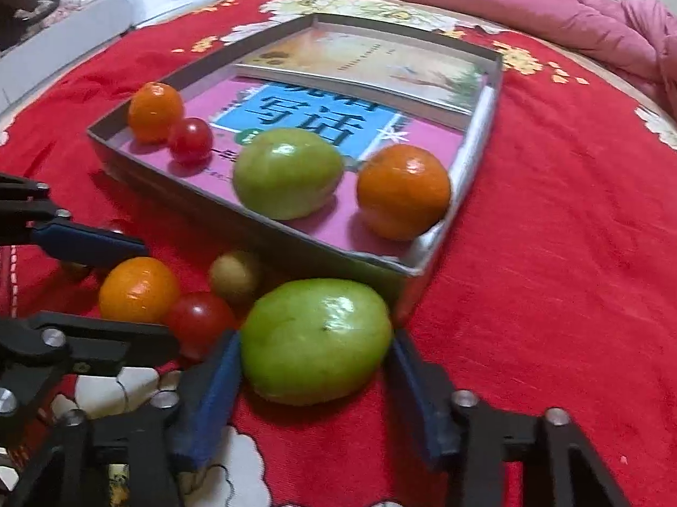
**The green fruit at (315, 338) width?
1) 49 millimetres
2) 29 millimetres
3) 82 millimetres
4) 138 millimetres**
1)

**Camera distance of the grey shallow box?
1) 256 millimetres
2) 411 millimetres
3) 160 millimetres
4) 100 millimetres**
4)

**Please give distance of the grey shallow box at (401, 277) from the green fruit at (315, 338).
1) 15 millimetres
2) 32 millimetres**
2)

